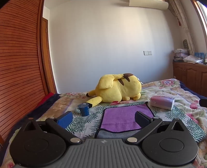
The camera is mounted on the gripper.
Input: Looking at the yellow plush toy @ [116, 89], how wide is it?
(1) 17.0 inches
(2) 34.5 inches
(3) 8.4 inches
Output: 3
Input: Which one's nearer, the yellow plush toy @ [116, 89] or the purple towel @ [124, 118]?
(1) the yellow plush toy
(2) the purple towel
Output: 2
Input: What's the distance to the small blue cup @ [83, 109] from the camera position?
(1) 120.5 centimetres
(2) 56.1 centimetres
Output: 2
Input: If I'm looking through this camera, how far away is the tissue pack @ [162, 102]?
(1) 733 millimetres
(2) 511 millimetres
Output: 2
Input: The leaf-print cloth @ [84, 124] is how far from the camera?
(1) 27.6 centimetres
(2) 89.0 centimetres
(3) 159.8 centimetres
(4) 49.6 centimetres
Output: 4
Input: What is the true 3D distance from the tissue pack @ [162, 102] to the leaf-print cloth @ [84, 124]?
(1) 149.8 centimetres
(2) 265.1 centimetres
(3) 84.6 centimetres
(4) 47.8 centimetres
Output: 4
